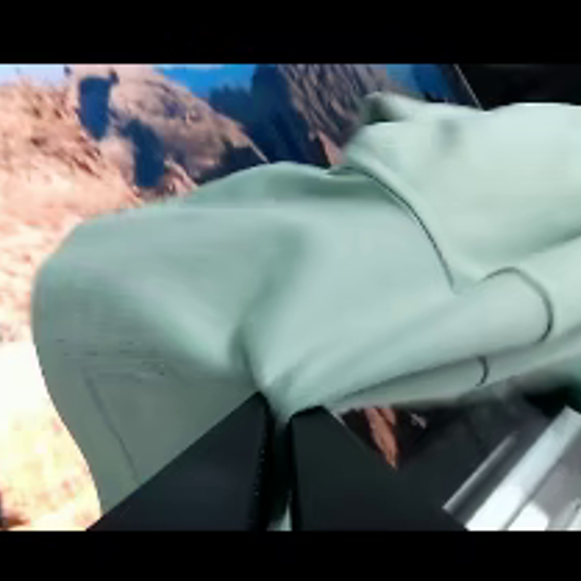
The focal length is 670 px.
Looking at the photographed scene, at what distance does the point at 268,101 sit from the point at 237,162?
125 mm

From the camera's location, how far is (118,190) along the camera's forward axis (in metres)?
0.654

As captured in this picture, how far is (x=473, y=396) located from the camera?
34.41 inches

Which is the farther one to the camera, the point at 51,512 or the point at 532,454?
the point at 532,454

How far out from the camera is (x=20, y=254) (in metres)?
0.566

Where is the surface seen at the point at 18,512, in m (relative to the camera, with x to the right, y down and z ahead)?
(-0.203, 0.166, 0.489)

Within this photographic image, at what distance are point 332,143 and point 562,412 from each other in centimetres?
50.5

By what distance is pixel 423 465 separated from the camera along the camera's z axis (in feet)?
2.539

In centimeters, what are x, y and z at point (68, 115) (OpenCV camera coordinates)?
(-21.7, -17.1, 65.2)

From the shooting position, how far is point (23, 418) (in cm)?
51.7

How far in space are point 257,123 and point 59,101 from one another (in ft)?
0.827

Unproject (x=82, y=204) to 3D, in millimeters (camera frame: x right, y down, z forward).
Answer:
(-195, -81, 623)

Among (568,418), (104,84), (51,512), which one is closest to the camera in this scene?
(51,512)

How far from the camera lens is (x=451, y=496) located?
77.7 centimetres

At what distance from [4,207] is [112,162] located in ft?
0.417

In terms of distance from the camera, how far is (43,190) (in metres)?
0.603

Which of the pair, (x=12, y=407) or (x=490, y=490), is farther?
(x=490, y=490)

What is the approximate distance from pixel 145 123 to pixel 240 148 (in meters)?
0.122

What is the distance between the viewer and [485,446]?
849mm

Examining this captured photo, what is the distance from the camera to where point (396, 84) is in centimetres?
106.7

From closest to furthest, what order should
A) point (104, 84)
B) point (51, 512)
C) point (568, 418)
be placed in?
point (51, 512) < point (104, 84) < point (568, 418)

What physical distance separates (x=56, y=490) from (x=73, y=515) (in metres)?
0.024

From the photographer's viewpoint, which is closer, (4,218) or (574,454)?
(4,218)
